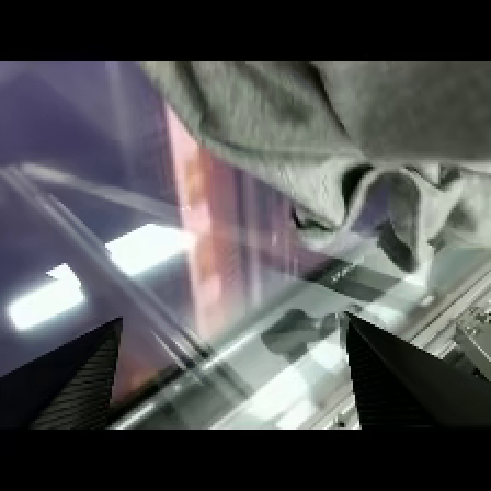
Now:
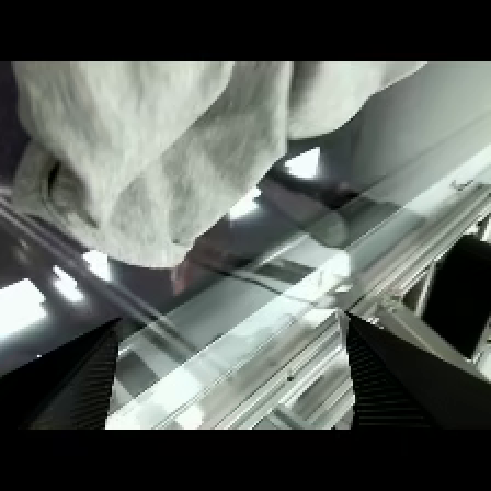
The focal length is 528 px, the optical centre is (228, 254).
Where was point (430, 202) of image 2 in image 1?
out of view
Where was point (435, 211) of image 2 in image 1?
out of view
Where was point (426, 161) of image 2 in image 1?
out of view
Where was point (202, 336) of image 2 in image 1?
[214, 406]
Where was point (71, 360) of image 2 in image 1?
on the gripper
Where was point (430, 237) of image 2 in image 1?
out of view
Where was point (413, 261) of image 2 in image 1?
out of view
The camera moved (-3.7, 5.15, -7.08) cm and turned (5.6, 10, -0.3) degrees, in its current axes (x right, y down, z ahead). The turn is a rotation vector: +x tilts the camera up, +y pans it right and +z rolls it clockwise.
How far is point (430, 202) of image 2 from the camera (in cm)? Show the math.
In image 1: out of view, so can't triangulate
Estimated depth ≈ 54.1 cm
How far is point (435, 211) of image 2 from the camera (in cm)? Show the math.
In image 1: out of view, so can't triangulate
Estimated depth ≈ 58.4 cm
